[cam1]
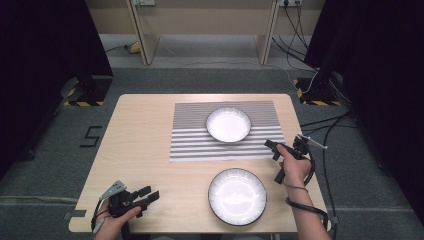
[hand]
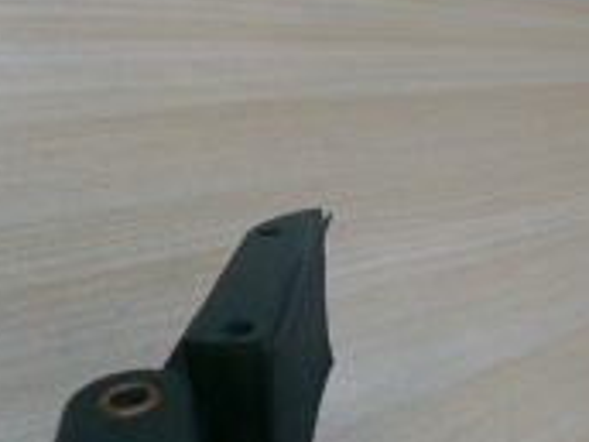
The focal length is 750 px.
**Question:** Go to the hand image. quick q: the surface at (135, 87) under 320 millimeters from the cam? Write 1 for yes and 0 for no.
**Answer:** 1

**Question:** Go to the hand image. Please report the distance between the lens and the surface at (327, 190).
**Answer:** 173 millimeters.

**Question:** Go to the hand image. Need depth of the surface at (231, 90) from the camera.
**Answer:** 183 millimeters.

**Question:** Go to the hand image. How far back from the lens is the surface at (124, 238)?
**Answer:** 147 millimeters.

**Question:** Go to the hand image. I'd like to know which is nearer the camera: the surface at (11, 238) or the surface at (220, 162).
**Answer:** The surface at (11, 238).

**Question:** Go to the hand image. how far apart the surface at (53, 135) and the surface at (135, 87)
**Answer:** 24 millimeters.

